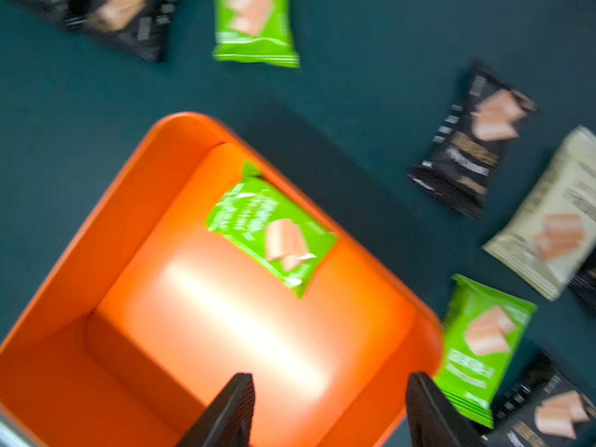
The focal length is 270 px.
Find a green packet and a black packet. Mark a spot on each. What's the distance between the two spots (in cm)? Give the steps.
Green packet: pixel (266, 225), depth: about 17.8 cm
Black packet: pixel (476, 134), depth: about 18.2 cm
Gap across the image: about 15.1 cm
Depth gap = 18.2 - 17.8 = 0.4 cm
Total distance = sqrt(gap across the image^2 + depth gap^2) = sqrt(15.1^2 + 0.4^2) = 15.1 cm
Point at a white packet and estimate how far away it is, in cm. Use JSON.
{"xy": [587, 186], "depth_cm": 18.0}
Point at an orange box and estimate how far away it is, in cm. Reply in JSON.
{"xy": [155, 312], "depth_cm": 20.3}
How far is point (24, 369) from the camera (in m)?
0.160
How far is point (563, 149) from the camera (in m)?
0.188
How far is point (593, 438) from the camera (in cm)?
19.8
